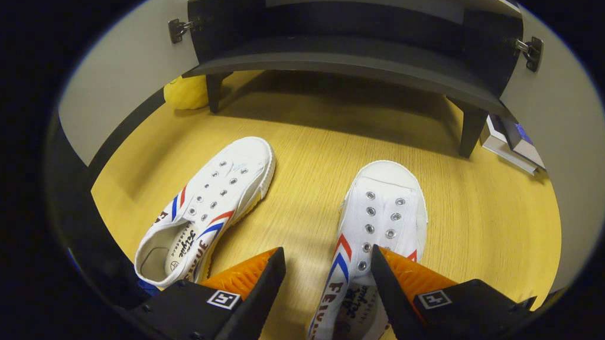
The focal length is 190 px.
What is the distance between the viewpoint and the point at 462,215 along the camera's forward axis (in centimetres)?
16.1

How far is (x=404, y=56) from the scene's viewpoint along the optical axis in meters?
0.19

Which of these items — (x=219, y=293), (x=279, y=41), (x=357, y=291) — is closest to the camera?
(x=219, y=293)

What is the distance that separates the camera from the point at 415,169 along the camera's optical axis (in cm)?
21.3

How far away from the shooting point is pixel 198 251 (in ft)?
0.40

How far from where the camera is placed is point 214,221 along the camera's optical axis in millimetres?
145

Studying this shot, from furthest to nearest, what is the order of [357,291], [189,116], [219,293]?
[189,116], [357,291], [219,293]

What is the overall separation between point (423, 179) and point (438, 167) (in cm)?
4.1

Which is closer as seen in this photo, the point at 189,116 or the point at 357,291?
the point at 357,291

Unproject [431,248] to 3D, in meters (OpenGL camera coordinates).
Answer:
(0.130, -0.095, -0.146)

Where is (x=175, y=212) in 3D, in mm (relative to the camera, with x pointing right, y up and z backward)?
(-124, -45, -148)

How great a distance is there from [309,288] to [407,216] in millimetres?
115

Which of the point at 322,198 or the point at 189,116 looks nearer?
the point at 322,198

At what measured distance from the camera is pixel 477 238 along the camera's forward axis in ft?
0.45

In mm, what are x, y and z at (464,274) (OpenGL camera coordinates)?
(171, -132, -116)

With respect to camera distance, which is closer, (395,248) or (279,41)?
(395,248)

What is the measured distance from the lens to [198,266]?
12.7 cm

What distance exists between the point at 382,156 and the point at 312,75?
11.89 inches

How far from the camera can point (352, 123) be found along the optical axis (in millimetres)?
276

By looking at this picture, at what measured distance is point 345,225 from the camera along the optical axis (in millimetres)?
136

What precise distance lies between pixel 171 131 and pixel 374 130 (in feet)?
1.27

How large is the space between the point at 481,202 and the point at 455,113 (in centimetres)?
24.7

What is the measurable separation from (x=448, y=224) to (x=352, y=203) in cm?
13.1
